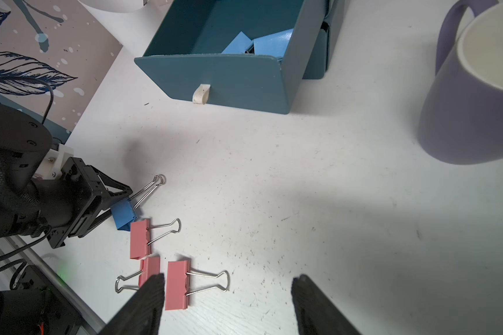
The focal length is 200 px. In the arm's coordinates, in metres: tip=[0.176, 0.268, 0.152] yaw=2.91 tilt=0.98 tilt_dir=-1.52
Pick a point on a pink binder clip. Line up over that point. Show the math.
Pink binder clip: at (178, 292)
Spot straight below the gripper: (277, 280)
Gap right in the image: about -0.122 m
Gap up in the image: about -0.014 m
Image right, in the arm's axes = (cos(yaw), sin(yaw)) = (cos(2.91), sin(2.91)) = (-0.973, 0.230)
Image up, in the arm's axes = (-sin(yaw), cos(yaw)) = (-0.230, -0.973)
Move = gap right * image right + gap up * image up = -0.122 * (-0.973, 0.230) + (-0.014) * (-0.230, -0.973) = (0.122, -0.014) m
New position = tip + move = (0.176, 0.268) + (0.122, -0.014) = (0.298, 0.254) m
Length of the move = sqrt(0.122^2 + (-0.014)^2) = 0.123 m
Already lined up (within 0.02 m)? 0.123 >= 0.02, so no
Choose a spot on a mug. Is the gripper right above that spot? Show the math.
Mug: at (451, 122)
Spot straight below the gripper: (277, 280)
Gap right in the image: about 0.158 m
Gap up in the image: about 0.108 m
Image right, in the arm's axes = (cos(yaw), sin(yaw)) = (cos(2.91), sin(2.91)) = (-0.973, 0.230)
Image up, in the arm's axes = (-sin(yaw), cos(yaw)) = (-0.230, -0.973)
Move = gap right * image right + gap up * image up = 0.158 * (-0.973, 0.230) + 0.108 * (-0.230, -0.973) = (-0.179, -0.069) m
New position = tip + move = (0.176, 0.268) + (-0.179, -0.069) = (-0.003, 0.199) m
Length of the move = sqrt((-0.179)^2 + (-0.069)^2) = 0.192 m
Lined up (within 0.02 m)? 0.192 >= 0.02, so no
